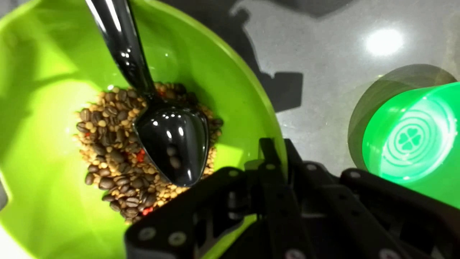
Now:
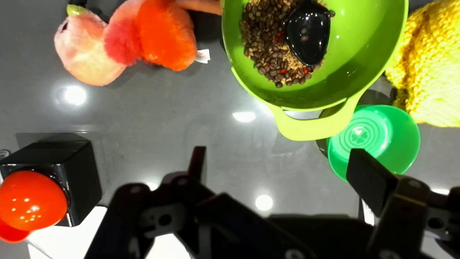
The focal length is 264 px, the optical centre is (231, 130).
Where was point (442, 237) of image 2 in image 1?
on the gripper
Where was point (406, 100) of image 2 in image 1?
out of view
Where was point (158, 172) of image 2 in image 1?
hidden
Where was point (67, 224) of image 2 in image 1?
out of view
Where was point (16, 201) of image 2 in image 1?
out of view
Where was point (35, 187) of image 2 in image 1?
out of view
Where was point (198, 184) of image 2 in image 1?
on the gripper
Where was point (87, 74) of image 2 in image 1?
out of view
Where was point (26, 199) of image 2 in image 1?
out of view
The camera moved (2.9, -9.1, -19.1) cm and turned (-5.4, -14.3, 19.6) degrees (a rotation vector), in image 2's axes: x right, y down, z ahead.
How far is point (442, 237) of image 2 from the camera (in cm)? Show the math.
Same point in image 1: it moves with the camera, so can't triangulate
Estimated depth ≈ 11.4 cm
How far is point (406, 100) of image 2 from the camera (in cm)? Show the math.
Same point in image 1: out of view, so can't triangulate
Estimated depth ≈ 34.6 cm
